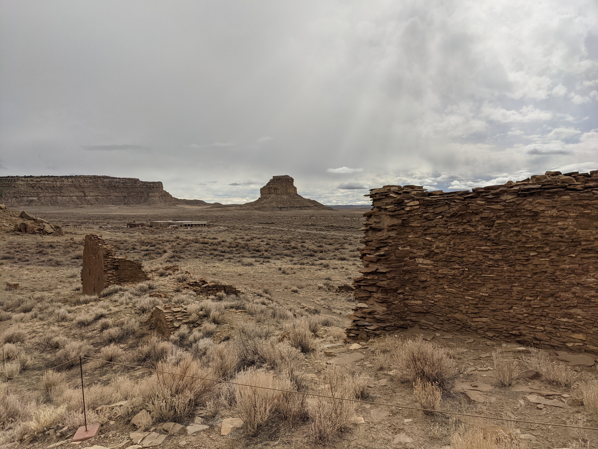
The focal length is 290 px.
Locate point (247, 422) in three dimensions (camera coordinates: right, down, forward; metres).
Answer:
(-0.61, 2.34, 3.46)

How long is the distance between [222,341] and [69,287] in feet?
39.6

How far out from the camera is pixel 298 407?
365cm

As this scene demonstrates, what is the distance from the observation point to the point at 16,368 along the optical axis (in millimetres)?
6812

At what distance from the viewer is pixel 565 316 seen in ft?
17.2

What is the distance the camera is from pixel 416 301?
22.6 feet

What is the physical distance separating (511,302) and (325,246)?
24231 mm

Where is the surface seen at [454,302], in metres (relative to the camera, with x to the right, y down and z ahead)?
(3.39, 1.70, 6.35)

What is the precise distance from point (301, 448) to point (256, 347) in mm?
3156

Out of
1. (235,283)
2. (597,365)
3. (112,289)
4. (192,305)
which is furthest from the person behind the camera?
(235,283)

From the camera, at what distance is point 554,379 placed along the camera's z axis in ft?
13.3

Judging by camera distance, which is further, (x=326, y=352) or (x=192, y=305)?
(x=192, y=305)

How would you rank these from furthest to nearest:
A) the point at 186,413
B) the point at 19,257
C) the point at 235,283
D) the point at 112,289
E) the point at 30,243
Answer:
the point at 30,243 > the point at 19,257 > the point at 235,283 > the point at 112,289 > the point at 186,413

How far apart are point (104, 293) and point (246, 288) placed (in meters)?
5.98

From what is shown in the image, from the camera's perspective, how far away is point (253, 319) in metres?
9.46

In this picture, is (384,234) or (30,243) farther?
(30,243)

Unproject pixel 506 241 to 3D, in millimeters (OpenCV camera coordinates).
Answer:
(4123, 340, 5785)

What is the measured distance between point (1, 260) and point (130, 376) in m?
21.8

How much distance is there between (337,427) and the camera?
10.8ft

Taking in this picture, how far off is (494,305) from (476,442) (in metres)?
4.00

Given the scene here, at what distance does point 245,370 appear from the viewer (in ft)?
17.6

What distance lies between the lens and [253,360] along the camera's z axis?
19.0 feet

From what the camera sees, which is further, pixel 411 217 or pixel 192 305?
pixel 192 305
